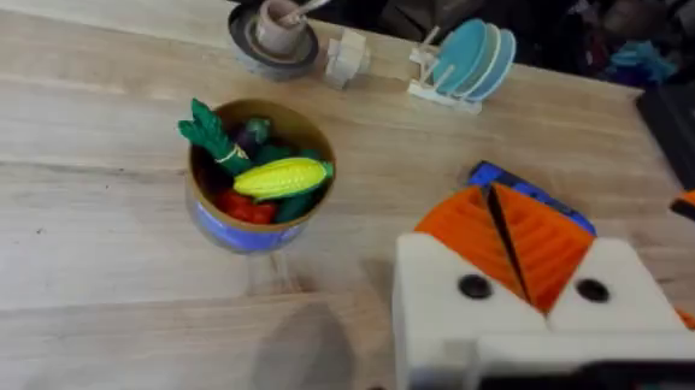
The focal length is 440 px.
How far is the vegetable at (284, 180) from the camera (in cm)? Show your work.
Physical size ≈ 3.6 cm
Edges: (279, 160), (288, 196)
Size in pixels = √((288 − 279)² + (196 − 160)²) = 37 px
Depth = focal length × physical size / size in pixels = 440 × 3.6 / 37 = 42.8 cm
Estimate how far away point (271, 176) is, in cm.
40.9
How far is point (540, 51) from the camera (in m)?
2.543
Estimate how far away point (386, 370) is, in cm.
47.0
